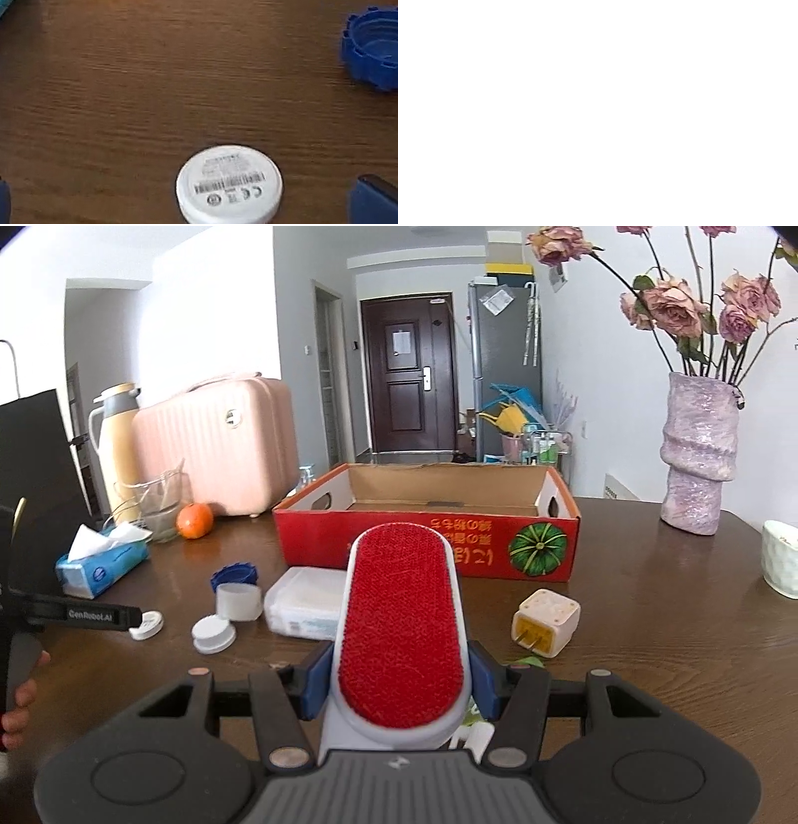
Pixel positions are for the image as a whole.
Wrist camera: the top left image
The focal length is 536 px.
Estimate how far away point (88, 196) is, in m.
0.206
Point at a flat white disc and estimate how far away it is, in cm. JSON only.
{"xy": [231, 189], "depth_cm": 19.2}
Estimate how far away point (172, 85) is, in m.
0.259
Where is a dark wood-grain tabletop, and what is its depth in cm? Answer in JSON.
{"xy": [184, 16], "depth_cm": 30.8}
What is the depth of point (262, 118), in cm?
23.5
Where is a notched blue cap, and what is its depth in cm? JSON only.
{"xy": [393, 50], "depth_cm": 24.6}
